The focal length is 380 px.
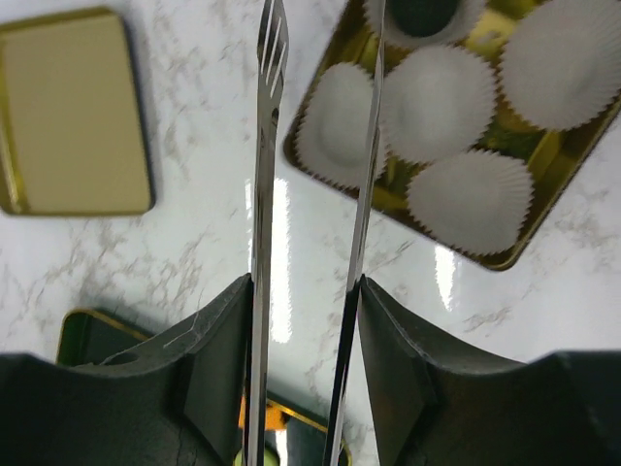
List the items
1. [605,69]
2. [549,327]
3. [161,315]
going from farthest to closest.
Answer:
[161,315]
[549,327]
[605,69]

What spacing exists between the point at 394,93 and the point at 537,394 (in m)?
0.25

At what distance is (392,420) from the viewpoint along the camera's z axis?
0.09 metres

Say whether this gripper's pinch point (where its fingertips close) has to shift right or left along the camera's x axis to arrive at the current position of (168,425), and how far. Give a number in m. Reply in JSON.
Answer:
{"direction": "left", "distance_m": 0.020}

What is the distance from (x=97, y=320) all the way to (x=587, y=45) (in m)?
0.47

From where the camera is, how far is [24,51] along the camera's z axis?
0.35m

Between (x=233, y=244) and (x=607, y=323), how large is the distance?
0.30 metres

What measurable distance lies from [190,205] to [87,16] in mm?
184

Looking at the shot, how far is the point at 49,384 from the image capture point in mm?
37

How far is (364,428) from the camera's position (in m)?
0.35

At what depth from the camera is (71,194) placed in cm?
37.0

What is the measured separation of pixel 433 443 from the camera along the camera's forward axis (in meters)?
0.06

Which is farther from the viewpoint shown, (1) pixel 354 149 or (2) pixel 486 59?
(1) pixel 354 149

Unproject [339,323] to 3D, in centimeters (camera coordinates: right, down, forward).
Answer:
(2.7, 7.9, 33.3)

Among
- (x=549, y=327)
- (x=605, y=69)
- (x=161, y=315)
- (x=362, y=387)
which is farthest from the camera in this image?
(x=161, y=315)

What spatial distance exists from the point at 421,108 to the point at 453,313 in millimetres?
164

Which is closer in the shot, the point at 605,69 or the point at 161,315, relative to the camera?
the point at 605,69

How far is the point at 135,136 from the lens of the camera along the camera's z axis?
34.1 centimetres

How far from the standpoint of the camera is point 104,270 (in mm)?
383

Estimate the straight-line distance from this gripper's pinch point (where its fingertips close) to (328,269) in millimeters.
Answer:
177

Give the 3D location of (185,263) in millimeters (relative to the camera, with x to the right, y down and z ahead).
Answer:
(-116, 28, 358)

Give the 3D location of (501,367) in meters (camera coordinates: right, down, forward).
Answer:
(0.031, 0.022, 0.061)

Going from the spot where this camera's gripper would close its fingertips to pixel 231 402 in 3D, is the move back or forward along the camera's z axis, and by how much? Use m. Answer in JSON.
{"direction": "back", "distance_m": 0.045}

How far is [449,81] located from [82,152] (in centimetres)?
32.7

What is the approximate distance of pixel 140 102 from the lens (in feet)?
1.09

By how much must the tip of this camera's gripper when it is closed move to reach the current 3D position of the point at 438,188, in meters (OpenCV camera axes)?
(0.090, -0.051, 0.109)

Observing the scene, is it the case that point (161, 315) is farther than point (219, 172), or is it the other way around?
point (161, 315)
